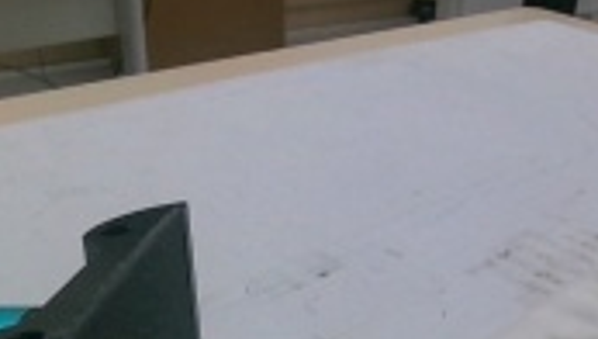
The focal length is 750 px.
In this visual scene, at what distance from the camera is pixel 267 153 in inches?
15.13

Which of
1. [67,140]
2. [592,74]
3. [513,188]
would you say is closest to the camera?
[513,188]

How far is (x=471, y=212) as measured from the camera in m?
0.331

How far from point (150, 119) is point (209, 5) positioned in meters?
2.021

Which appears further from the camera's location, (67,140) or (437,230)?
(67,140)

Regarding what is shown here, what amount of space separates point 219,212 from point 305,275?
2.42 inches

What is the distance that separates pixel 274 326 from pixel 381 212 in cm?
9.5

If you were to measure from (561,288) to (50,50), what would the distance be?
7.049 feet

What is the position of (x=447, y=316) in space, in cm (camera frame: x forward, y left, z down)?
(25.8, -5.3, 5.2)

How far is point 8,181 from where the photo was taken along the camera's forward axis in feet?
1.157

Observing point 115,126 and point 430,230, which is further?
point 115,126

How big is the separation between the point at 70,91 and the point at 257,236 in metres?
0.203

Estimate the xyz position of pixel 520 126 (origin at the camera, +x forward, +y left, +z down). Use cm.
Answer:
(42.9, -12.9, -2.5)

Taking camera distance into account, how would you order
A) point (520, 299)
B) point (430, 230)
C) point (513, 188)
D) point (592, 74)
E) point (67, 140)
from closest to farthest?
1. point (520, 299)
2. point (430, 230)
3. point (513, 188)
4. point (67, 140)
5. point (592, 74)

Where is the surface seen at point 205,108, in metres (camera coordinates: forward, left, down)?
(0.439, 0.051, -0.033)

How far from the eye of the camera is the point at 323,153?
38.6 centimetres

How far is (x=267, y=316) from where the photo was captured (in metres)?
0.259

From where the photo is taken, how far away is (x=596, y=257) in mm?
296

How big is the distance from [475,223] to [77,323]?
266 mm

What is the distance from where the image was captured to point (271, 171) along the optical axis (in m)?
0.368

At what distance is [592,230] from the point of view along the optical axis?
0.316m

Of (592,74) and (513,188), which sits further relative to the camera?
(592,74)

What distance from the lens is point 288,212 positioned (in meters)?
0.329
